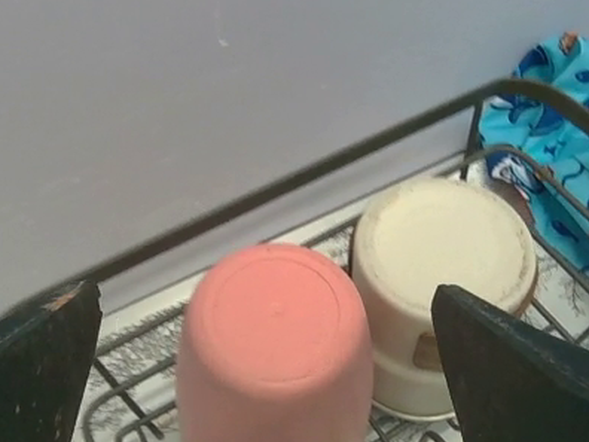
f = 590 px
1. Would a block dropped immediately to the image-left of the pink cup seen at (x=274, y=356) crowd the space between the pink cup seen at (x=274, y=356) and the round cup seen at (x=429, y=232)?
no
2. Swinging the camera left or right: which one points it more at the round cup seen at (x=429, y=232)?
right
